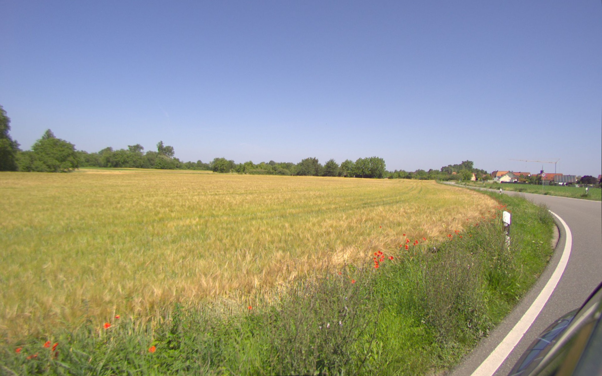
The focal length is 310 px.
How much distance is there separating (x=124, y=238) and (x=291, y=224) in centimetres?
478

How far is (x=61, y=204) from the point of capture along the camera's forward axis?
1510cm

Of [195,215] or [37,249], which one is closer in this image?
[37,249]

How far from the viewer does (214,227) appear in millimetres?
9463

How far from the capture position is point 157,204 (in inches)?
572

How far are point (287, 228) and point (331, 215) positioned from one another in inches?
140

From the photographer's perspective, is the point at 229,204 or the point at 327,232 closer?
the point at 327,232

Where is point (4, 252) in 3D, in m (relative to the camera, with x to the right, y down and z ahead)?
(-5.99, 1.34, 6.38)

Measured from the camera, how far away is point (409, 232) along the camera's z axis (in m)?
8.27

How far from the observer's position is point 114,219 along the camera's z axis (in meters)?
10.9

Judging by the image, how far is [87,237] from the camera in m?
7.93

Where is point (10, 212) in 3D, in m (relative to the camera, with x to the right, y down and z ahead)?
(-10.55, 0.99, 11.46)

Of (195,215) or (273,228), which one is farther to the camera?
(195,215)

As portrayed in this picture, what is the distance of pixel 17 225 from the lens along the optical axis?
367 inches

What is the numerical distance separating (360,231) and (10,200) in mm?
17125

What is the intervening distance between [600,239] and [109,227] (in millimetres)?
13992

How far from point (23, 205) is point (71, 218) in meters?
5.83

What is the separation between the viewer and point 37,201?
15.9m

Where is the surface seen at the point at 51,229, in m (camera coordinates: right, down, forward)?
(-7.59, 1.34, 9.63)

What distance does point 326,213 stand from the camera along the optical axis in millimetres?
13168

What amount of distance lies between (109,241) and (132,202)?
7.80 m

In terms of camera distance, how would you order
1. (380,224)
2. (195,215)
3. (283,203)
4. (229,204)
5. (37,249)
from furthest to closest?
(283,203) → (229,204) → (195,215) → (380,224) → (37,249)

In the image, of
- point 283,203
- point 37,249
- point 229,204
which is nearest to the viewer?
point 37,249
